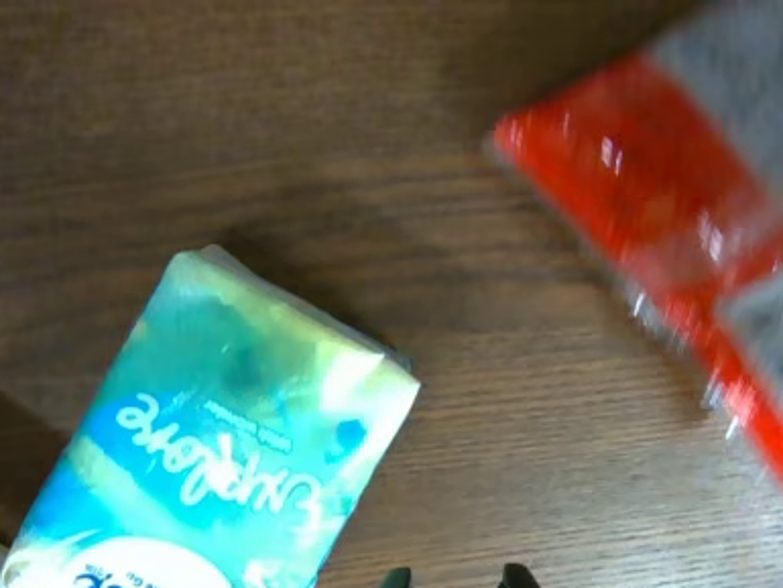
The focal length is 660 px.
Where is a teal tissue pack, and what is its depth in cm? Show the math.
Pixel: (218, 489)
Endpoints: (88, 410), (333, 544)
Apparent span = sqrt((333 - 88)**2 + (544 - 410)**2) = 279 px
Actual span ~ 5.2 cm
Depth = focal length * actual span / apparent span = 660 * 5.2 / 279 = 12.3 cm
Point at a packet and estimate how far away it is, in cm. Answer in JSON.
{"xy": [767, 224], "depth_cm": 15.9}
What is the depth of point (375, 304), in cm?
15.3
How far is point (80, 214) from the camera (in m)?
0.137
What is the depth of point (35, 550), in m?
0.120
